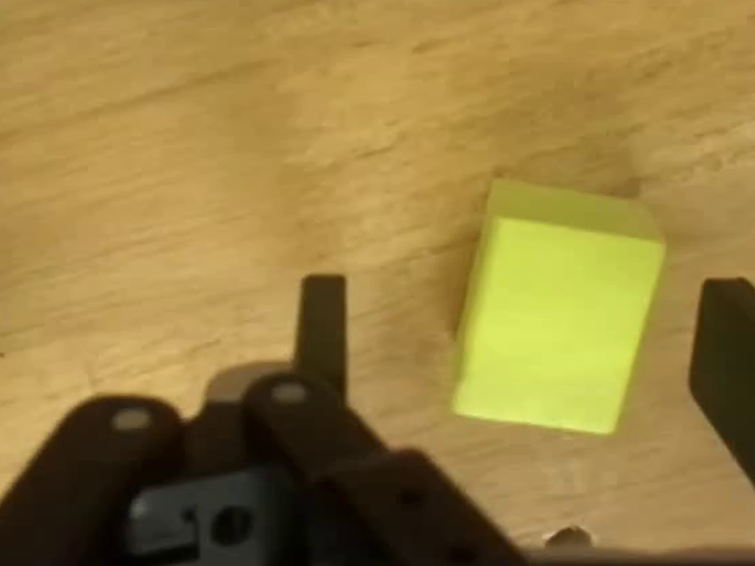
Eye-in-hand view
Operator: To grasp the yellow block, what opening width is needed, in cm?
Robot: 2.9
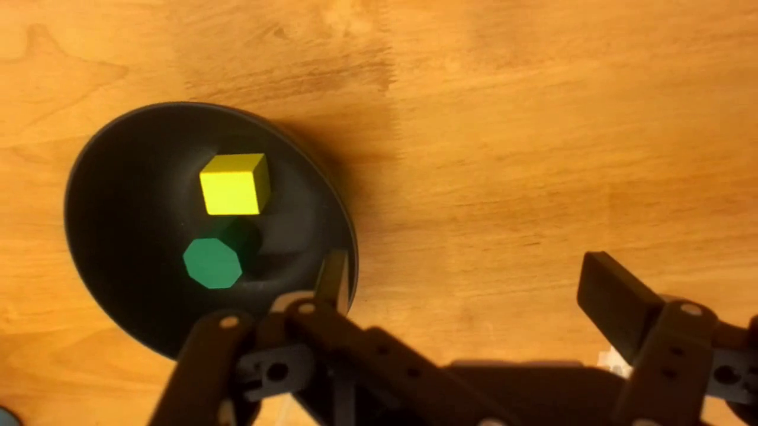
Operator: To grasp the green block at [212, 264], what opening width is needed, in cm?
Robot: 3.2
